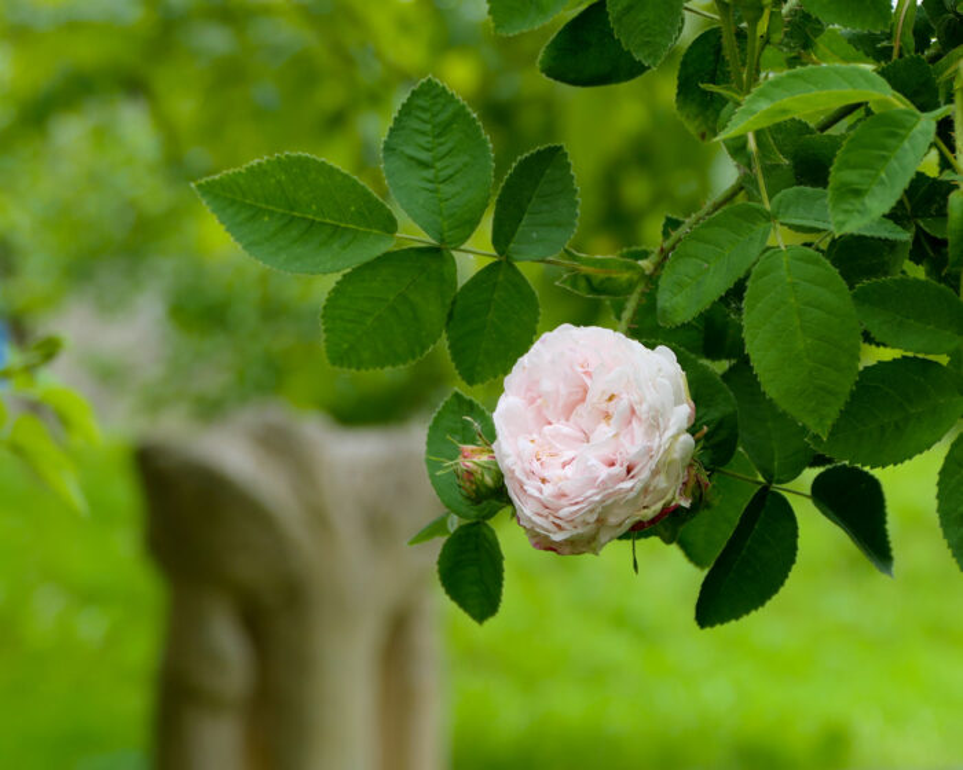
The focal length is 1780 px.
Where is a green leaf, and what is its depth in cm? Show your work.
Position in the image: (300, 213)
Edges: (194, 187), (394, 237)
Size in pixels = sqrt((394 - 194)^2 + (237 - 187)^2) = 206 px
Actual size ≈ 5.8 cm
Distance = focal length * actual size / size in pixels = 1780 * 5.8 / 206 = 50.1 cm
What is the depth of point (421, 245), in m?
0.526
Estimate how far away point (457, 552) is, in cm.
51.4
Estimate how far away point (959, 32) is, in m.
0.509
